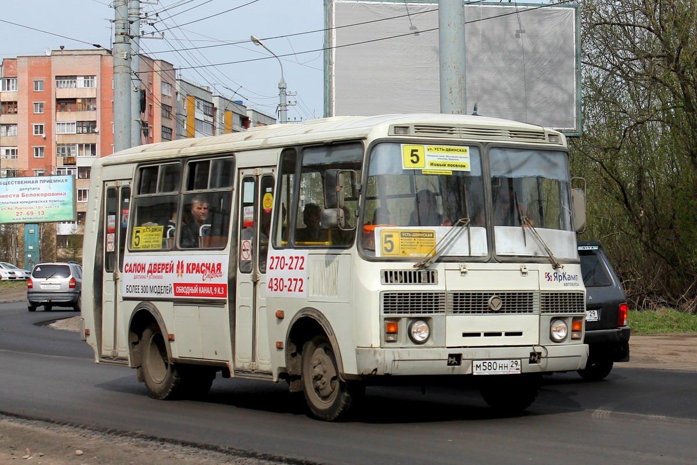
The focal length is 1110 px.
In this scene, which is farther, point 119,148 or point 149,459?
point 119,148

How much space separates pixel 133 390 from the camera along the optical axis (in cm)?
1389

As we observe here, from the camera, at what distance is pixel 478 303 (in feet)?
31.9

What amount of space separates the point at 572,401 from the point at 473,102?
16.6 metres

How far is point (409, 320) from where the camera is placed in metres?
9.48

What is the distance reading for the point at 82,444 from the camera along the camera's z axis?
9.41 meters

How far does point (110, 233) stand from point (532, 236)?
5.80 m

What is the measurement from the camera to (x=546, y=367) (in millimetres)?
9859

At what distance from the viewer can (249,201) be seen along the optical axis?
11359 millimetres

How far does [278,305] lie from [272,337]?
328mm

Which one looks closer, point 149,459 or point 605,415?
point 149,459

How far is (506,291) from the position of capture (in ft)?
32.3

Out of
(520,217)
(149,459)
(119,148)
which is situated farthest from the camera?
(119,148)

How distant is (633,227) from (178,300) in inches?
673

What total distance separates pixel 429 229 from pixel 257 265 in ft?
7.12

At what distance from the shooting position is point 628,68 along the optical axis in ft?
83.3

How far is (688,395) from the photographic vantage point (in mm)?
11883

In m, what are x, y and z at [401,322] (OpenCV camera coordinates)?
(0.45, 0.76, 9.45)

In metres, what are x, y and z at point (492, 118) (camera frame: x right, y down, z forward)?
(1.38, -1.09, 10.64)

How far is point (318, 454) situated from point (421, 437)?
111cm

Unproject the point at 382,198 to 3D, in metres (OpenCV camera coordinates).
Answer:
(0.30, -0.30, 9.66)

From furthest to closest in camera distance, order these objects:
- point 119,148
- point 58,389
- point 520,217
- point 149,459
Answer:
1. point 119,148
2. point 58,389
3. point 520,217
4. point 149,459

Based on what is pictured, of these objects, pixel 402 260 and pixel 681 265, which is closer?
pixel 402 260
